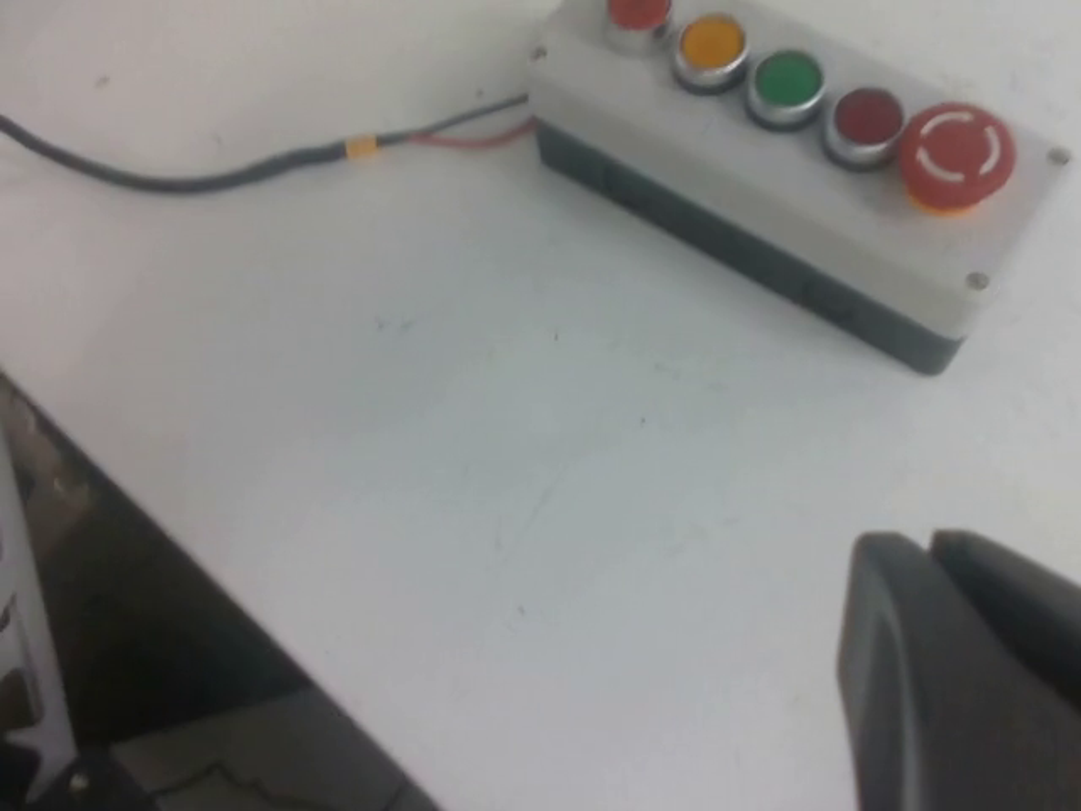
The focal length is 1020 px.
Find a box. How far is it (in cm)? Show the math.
Location: (794, 188)
Endpoints: (719, 259), (839, 42)
Apparent size = √((839 − 719)² + (259 − 42)²) = 248 px
True size ≈ 9.4 cm
Distance = focal length × true size / apparent size = 1020 × 9.4 / 248 = 38.7 cm
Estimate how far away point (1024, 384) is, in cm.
40.1
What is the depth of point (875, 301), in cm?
38.3
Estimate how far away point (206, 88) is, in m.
0.508
